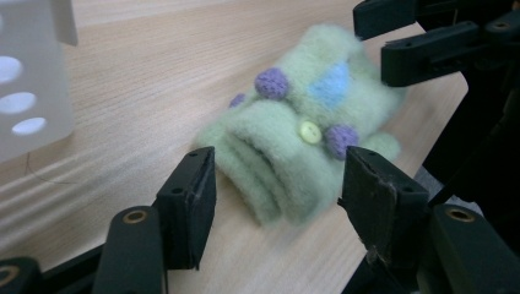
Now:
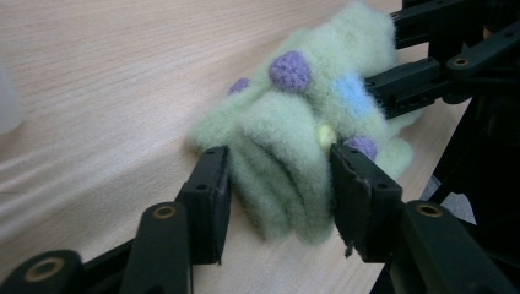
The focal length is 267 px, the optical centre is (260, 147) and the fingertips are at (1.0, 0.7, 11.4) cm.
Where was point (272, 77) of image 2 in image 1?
[257, 88]
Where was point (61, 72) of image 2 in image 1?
[99, 93]
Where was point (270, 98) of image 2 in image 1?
[255, 105]
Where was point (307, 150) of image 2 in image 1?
[280, 139]
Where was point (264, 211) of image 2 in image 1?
[254, 200]
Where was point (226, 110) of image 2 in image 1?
[222, 119]
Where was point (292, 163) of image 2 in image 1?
[267, 150]
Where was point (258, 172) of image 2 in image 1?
[246, 165]
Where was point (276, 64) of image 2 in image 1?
[259, 77]
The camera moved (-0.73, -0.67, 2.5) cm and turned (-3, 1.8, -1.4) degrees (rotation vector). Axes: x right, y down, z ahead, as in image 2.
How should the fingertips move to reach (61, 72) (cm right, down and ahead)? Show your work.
Match in image 1: (99, 93)
Lens distortion: small
Corrected for the turn = (99, 93) rotated by (3, -1.8, 1.4) degrees = (87, 73)
Parallax in x = 87 - 61 = 26 px
Pixels from centre = 87 - 260 = -173 px
Depth = (focal length * move right - pixels from centre * move ahead) / parallax = (267 * (-0.73) - (-173) * 2.5) / 26 = (-194.91 - (-432.5)) / 26 = 237.59 / 26 = 9.1 cm
Right of the camera = (x - centre x) * depth / focal length = (61 - 260) * 9.1 / 267 = -6.8 cm
Down from the camera = (y - centre y) * depth / focal length = (72 - 147) * 9.1 / 267 = -2.6 cm
From the fingertips = (right, down, depth) - fingertips = (-6.8, -2.6, 9.1) - (1.0, 0.7, 11.4) = (-7.8, -3.3, -2.3) cm
Would the fingertips close on that exact spot? no
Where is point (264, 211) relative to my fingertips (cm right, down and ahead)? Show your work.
Match in image 1: (254, 200)
Lens distortion: small
Corrected for the turn = (254, 200) rotated by (3, -1.8, 1.4) degrees = (245, 185)
Parallax in y = 185 - 211 = -26 px
Pixels from centre = 185 - 147 = 38 px
Depth = (focal length * move down - pixels from centre * move ahead) / parallax = (267 * (-0.67) - 38 * 2.5) / (-26) = (-178.89 - 95) / (-26) = -273.89 / (-26) = 10.5 cm
Right of the camera = (x - centre x) * depth / focal length = (264 - 260) * 10.5 / 267 = 0.2 cm
Down from the camera = (y - centre y) * depth / focal length = (211 - 147) * 10.5 / 267 = 2.5 cm
From the fingertips = (right, down, depth) - fingertips = (0.2, 2.5, 10.5) - (1.0, 0.7, 11.4) = (-0.8, 1.8, -0.9) cm
Would the fingertips close on that exact spot? maybe
